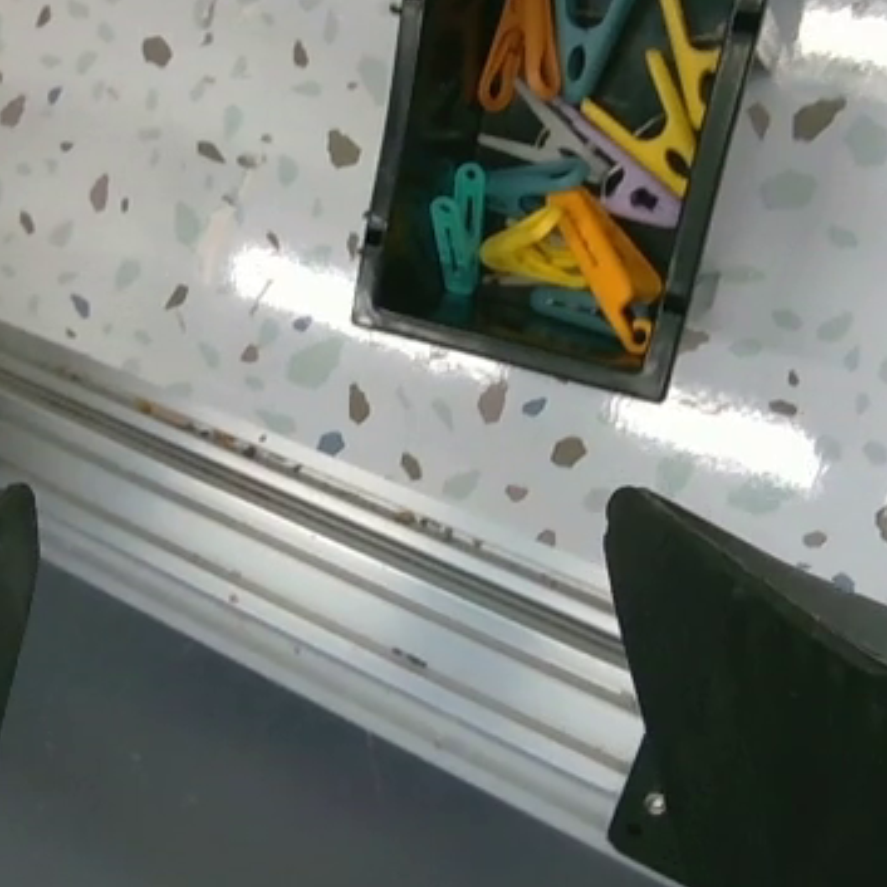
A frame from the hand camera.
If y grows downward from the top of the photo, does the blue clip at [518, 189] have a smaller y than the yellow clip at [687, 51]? no
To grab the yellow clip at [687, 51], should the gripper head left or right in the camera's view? right
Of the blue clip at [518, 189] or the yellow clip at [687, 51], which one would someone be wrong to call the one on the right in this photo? the blue clip
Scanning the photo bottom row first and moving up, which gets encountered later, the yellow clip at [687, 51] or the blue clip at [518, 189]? the yellow clip
